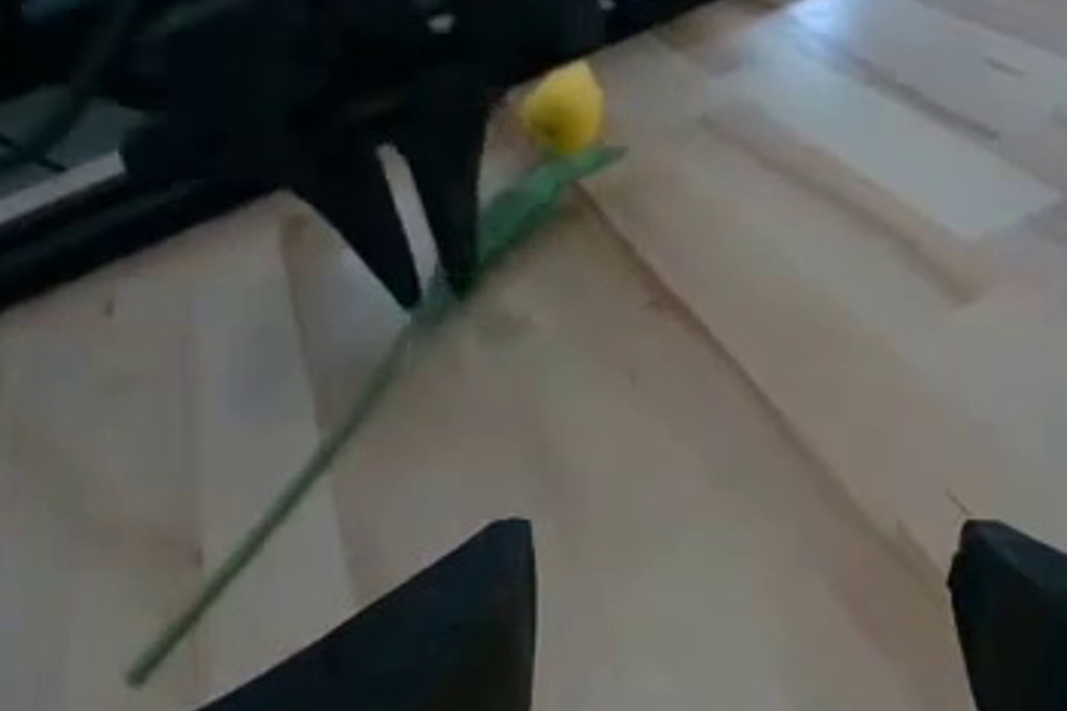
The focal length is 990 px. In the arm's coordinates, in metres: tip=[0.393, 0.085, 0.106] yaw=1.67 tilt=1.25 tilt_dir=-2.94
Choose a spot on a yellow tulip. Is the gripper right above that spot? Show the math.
Yellow tulip: at (563, 110)
Going straight down, the gripper lands: below the picture
Offset right in the picture ≈ -0.086 m
Offset up in the picture ≈ 0.363 m
Picture right, in the arm's axes = (cos(yaw), sin(yaw)) = (cos(1.67), sin(1.67)) = (-0.099, 0.995)
Picture up, in the arm's axes = (-sin(yaw), cos(yaw)) = (-0.995, -0.099)
Move = offset right · picture right + offset up · picture up = -0.086 · (-0.099, 0.995) + 0.363 · (-0.995, -0.099) = (-0.353, -0.122) m
New position = tip + move = (0.393, 0.085) + (-0.353, -0.122) = (0.040, -0.037) m
Length of the move = √((-0.353)² + (-0.122)²) = 0.373 m
Lined up (within 0.02 m)? 0.373 ≥ 0.02, so no
